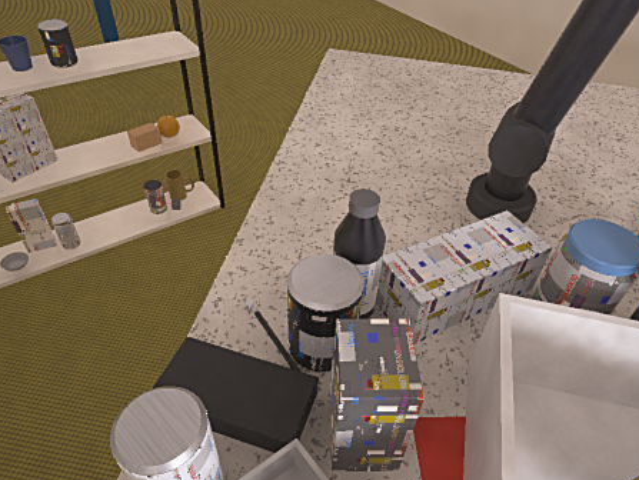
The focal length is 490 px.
(1) Depth of the bottle @ [363, 243] from the viewer (cm)? Just the number.
Solution: 48.8
(2) Along the viewing direction, how far away is pixel [219, 110] (cm)? Just the number.
Solution: 260.8
(3) What's the camera's distance to pixel [263, 106] (cm)? Just the number.
Solution: 266.1
(4) Could you estimate how far pixel [325, 357] is from the camera (cm)? Just the number.
Solution: 49.6
(5) Next: pixel [133, 322] or pixel [187, 372], which is closer to the camera?
Solution: pixel [187, 372]
